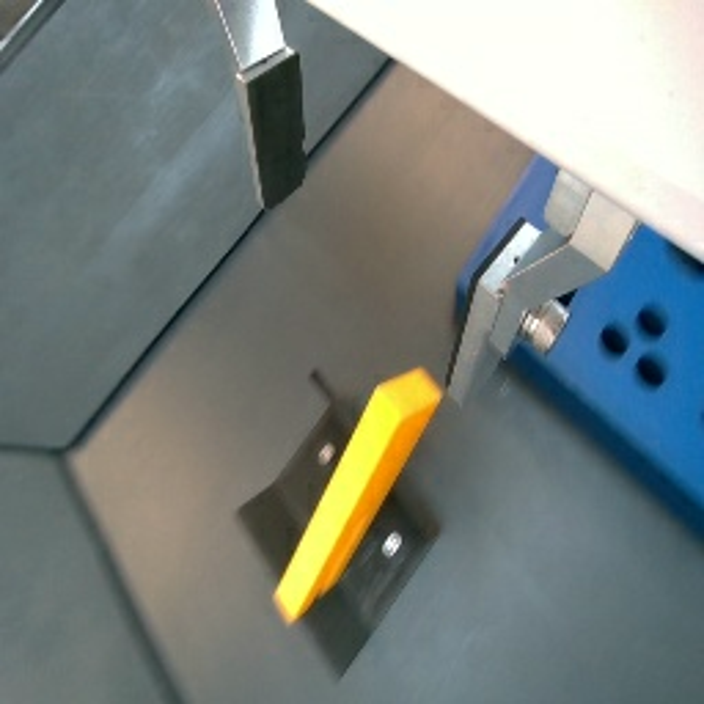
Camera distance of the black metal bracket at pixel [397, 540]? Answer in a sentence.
The black metal bracket at pixel [397, 540] is at a depth of 331 mm.
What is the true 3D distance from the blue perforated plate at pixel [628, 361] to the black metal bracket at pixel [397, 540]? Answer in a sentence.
The real-world distance between the blue perforated plate at pixel [628, 361] and the black metal bracket at pixel [397, 540] is approximately 190 mm.
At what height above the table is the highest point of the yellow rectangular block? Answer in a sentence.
The top of the yellow rectangular block is 137 mm above the table.
